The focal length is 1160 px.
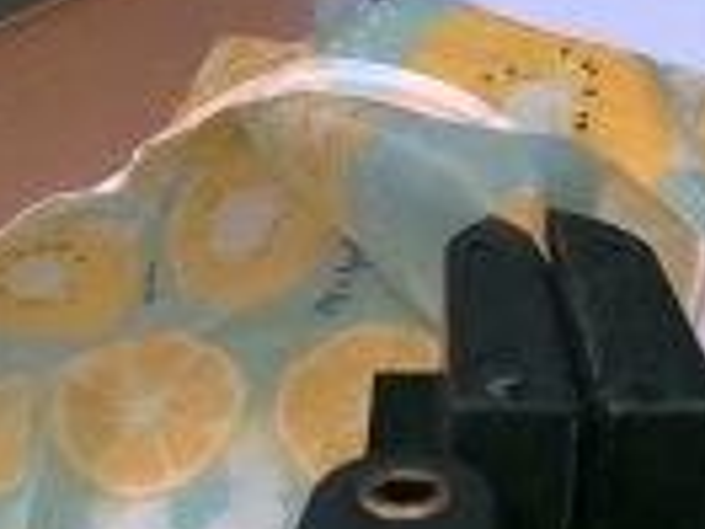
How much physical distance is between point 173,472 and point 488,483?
0.588 feet

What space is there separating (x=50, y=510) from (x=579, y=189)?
0.150 meters

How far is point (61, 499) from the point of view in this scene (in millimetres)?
244

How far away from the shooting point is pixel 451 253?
107mm

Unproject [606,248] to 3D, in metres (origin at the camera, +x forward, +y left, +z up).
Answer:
(0.103, -0.023, 0.001)

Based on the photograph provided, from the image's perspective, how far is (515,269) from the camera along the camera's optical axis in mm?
101

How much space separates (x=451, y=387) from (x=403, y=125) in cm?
8.4

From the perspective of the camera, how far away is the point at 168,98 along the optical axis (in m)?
0.321

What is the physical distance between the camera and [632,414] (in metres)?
0.077

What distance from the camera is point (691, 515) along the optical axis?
2.85 inches

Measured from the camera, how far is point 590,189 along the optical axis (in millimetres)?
140

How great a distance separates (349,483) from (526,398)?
0.049 feet

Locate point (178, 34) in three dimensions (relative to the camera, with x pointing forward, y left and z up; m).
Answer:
(0.308, 0.045, 0.061)

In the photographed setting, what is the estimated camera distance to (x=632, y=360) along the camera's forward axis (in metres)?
0.083

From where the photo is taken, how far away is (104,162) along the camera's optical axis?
0.321m

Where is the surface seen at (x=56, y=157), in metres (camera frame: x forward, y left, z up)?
(0.309, 0.078, 0.028)
